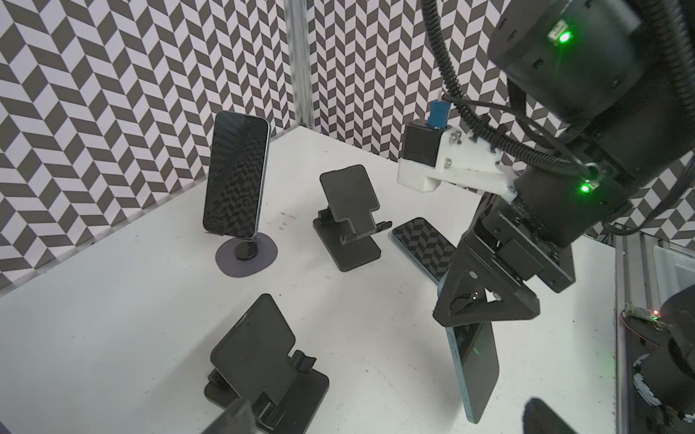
Checking: how far is the surface at 197,403 from my camera right now? No need to be exact.
~34 cm.

Could you check if the black stand at 266,379 is closer to the camera than 12 cm? True or false?
False.

Tell me which of the surface at 647,327 and the surface at 541,43 sits nearer to the lens.
The surface at 541,43.

How much distance separates the camera from the surface at 426,289? No need to be exact.
~44 cm.

How far into the scene is the surface at 596,432, counting from the camera? No need to be exact.
~31 cm.

Is the distance from the camera to the surface at 190,421 smaller than the distance from the camera to the surface at 54,309? True or false?
True.

